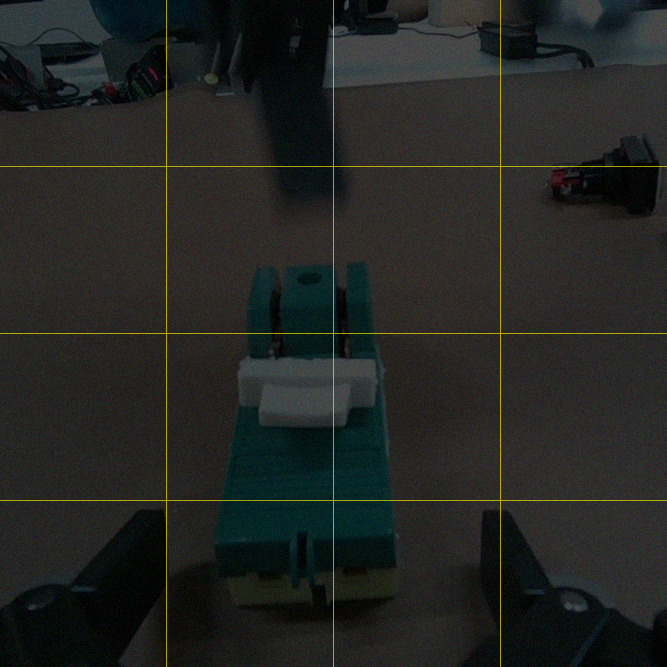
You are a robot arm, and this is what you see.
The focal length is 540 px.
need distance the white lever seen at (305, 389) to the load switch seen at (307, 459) 0.8 in.
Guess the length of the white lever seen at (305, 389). 1.6 in.
